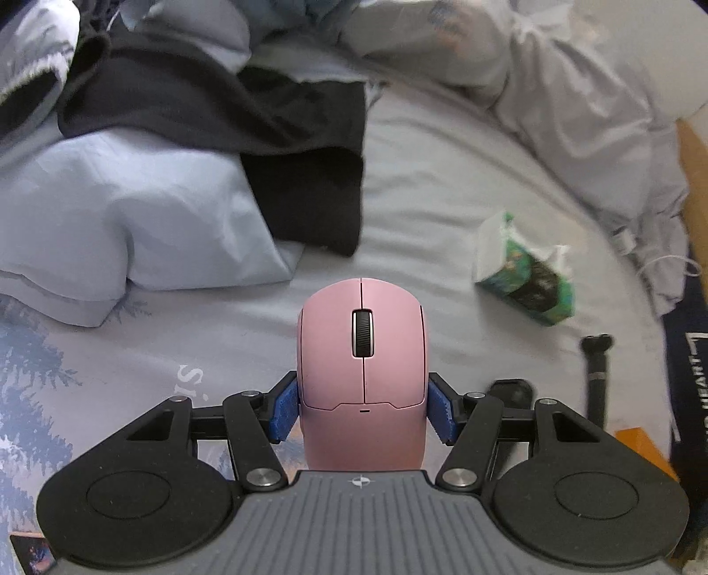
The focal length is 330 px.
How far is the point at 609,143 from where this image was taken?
48.3 cm

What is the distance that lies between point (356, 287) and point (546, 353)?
1.097 feet

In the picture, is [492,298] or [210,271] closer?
[210,271]

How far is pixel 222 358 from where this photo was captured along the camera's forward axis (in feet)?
0.770

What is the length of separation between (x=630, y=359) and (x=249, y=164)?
2.167 feet

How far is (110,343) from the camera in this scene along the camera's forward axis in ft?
0.660

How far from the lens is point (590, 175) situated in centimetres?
52.2

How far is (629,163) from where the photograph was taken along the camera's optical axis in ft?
1.606

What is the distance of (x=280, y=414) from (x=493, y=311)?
304 mm

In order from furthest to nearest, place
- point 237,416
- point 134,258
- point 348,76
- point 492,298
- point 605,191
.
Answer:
1. point 605,191
2. point 348,76
3. point 492,298
4. point 134,258
5. point 237,416

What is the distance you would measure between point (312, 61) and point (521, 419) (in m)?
0.537

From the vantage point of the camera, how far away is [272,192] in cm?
26.7

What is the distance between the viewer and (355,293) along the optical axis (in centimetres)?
13.1

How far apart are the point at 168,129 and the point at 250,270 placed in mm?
140

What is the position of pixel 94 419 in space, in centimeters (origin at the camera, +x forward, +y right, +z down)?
(17.6, -20.4, 8.7)

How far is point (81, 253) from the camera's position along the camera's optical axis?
6.71 inches

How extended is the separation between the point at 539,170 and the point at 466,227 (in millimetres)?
306

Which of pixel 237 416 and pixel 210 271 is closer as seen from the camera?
pixel 237 416

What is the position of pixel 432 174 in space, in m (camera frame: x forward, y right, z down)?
(0.397, 0.087, -0.166)

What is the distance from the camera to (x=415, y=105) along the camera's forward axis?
45.6cm

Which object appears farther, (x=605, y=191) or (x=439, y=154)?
(x=605, y=191)

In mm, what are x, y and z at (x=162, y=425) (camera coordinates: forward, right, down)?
(79, -59, 36)

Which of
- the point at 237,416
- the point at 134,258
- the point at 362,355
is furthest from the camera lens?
the point at 134,258
